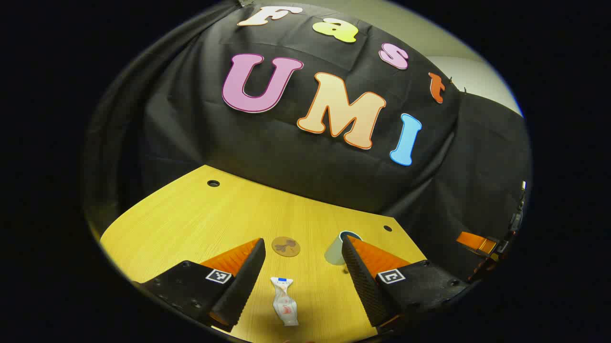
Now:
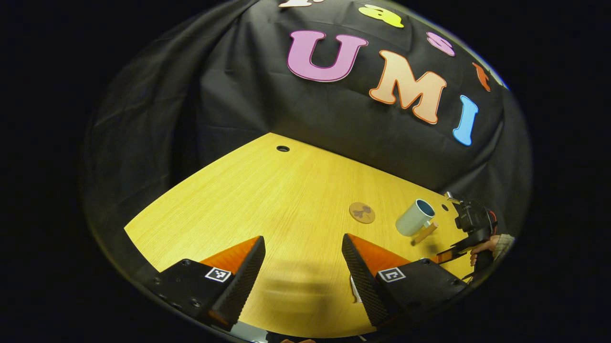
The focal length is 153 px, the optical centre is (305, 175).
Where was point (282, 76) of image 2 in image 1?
[215, 107]
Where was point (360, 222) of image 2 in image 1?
[283, 256]
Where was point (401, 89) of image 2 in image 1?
[332, 116]
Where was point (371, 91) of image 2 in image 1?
[299, 121]
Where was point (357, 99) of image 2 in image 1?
[285, 129]
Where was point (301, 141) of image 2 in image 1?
[233, 174]
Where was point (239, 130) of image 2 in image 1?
[176, 161]
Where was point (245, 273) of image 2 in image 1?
on the gripper
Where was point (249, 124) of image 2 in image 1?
[186, 155]
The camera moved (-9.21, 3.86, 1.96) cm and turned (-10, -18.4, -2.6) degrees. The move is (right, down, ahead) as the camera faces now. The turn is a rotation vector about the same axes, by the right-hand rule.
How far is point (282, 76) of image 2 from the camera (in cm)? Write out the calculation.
In image 1: (215, 107)
Lens distortion: too large to triangulate
Depth by eye ≈ 49.9 cm
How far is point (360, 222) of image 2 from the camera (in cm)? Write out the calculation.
In image 1: (283, 256)
Lens distortion: too large to triangulate
Depth by eye ≈ 35.9 cm
